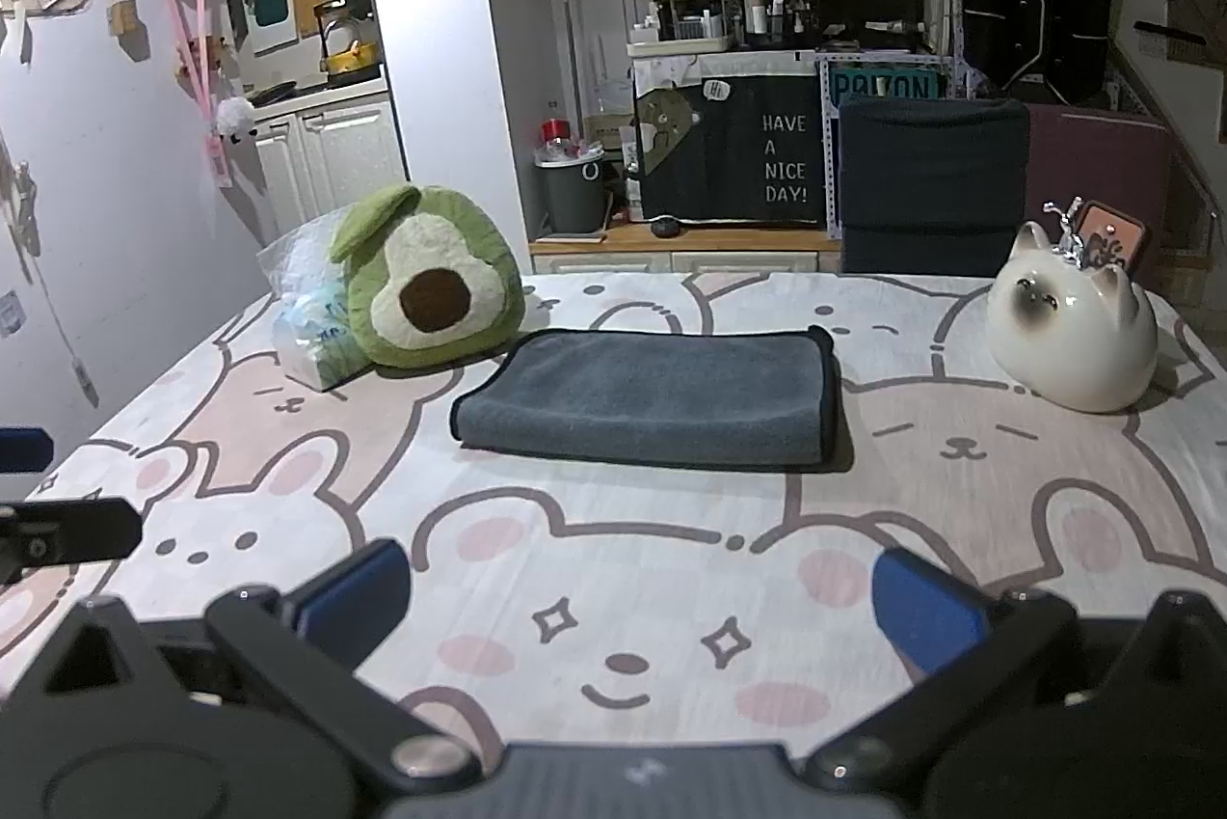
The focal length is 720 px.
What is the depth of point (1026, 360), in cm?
52.9
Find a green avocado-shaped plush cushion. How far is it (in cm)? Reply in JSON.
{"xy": [432, 276], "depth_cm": 65.3}
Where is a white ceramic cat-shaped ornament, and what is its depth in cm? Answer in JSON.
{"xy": [1075, 333], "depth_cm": 48.1}
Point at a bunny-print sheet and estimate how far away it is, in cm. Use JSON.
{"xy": [582, 598], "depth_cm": 41.4}
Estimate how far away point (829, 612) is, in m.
0.382
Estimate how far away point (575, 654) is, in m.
0.377
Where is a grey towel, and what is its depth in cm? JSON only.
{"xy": [727, 402], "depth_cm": 55.7}
